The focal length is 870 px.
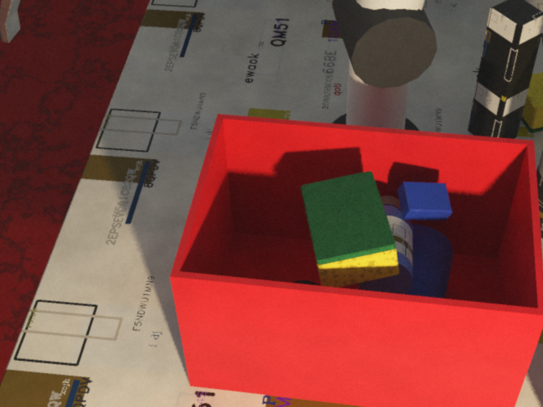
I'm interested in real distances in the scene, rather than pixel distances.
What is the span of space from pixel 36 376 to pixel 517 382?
45.0 cm

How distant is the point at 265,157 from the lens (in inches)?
34.05

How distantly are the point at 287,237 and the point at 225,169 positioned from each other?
0.120 metres

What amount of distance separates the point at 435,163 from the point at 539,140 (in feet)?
0.899

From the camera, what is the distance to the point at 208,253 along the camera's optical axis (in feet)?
2.721

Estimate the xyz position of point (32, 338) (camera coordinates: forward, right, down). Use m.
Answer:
(0.875, -0.238, 0.135)

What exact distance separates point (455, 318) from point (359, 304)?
0.077 meters

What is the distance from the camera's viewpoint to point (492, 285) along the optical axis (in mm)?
899

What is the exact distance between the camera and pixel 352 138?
82.9cm

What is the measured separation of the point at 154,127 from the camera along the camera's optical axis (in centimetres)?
108.2

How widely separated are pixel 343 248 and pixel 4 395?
1.190 ft

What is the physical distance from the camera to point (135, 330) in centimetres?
87.8

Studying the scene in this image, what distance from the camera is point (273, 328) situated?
29.12 inches

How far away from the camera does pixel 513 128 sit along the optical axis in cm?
103.4

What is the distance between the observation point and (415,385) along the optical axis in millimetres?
772

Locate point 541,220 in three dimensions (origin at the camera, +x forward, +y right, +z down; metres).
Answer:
(0.878, 0.275, 0.018)

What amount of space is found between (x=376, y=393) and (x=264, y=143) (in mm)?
261

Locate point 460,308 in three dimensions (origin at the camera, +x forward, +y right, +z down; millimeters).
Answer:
(680, 148, 82)
